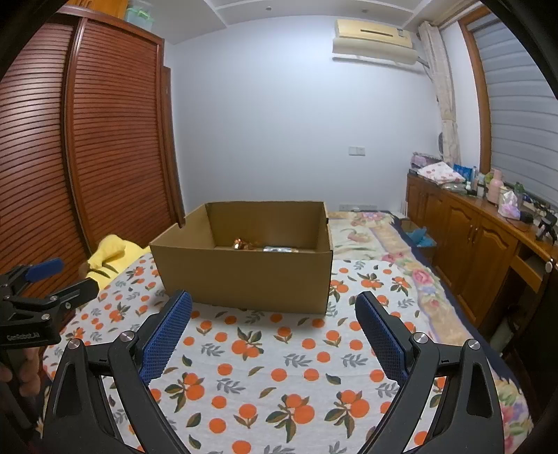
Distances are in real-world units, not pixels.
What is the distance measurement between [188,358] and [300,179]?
2051 millimetres

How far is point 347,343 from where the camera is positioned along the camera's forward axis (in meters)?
0.270

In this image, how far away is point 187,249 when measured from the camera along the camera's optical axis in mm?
313

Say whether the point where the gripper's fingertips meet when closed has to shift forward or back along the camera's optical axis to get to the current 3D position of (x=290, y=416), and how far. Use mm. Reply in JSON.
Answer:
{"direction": "forward", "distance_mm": 48}

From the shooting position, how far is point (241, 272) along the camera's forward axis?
1.035 feet

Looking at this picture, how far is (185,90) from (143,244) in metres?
1.844

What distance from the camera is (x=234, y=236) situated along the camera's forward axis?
55.6 cm

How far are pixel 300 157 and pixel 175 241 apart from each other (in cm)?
186.1

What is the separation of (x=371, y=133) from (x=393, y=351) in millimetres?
2238

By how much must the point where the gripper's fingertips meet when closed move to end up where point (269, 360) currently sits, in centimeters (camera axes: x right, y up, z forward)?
(-0.7, -14.1, 12.8)

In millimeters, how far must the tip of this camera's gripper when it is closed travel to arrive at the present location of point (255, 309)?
245

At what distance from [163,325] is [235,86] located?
232.9cm

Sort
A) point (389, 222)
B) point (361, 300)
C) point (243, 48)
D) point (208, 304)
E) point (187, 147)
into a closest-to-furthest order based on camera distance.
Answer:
point (361, 300)
point (208, 304)
point (389, 222)
point (243, 48)
point (187, 147)

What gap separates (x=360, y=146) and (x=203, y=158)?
1657 mm

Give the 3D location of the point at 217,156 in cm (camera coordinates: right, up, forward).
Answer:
(-60.0, 80.0, 214.6)

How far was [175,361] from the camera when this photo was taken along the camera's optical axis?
0.816 feet

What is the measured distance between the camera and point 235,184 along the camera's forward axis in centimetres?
224.9

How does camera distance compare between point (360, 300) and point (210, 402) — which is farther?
point (210, 402)

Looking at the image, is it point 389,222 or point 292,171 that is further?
point 292,171

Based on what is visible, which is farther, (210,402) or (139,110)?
(139,110)

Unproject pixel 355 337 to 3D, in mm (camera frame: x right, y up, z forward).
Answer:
(124, -159, 278)

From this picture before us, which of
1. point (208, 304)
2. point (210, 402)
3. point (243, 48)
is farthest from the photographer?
point (243, 48)

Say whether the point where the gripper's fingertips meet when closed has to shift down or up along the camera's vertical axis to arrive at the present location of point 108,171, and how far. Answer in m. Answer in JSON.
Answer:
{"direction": "up", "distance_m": 0.319}

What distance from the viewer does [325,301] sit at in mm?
317

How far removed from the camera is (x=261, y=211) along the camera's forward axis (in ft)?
1.702

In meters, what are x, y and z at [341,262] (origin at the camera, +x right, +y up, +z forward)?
(0.155, -0.071, 0.468)

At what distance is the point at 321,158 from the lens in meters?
2.016
